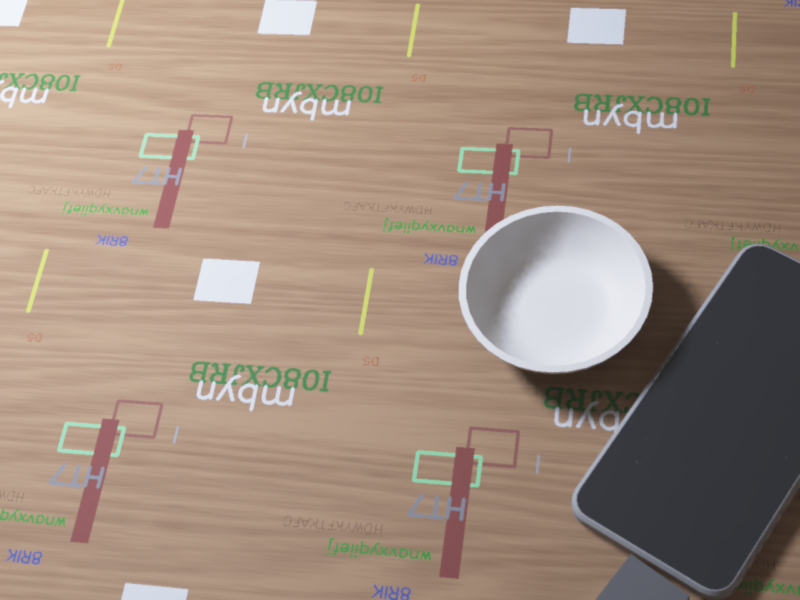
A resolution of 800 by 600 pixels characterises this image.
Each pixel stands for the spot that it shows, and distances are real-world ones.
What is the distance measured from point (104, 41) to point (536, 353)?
0.290 meters

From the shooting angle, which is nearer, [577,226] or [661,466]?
[661,466]

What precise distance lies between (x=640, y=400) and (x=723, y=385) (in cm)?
3.5

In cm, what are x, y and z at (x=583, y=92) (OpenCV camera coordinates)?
(8.8, -9.9, 69.3)

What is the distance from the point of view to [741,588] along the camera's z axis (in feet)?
1.851

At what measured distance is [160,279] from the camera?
669 mm

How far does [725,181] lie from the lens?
0.658 meters

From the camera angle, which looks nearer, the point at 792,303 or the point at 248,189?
the point at 792,303

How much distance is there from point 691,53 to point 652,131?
5.0cm

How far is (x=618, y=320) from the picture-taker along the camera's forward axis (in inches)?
24.44

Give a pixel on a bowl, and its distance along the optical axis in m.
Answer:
(555, 289), 0.636 m

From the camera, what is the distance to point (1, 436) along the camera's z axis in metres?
0.638

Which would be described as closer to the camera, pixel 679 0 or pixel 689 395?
pixel 689 395

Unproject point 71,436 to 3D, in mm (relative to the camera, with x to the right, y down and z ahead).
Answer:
(-143, 60, 634)

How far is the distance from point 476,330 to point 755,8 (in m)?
0.230

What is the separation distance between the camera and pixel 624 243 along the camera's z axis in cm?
62.4

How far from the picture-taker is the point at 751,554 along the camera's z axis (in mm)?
562

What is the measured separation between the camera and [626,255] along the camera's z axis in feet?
2.052
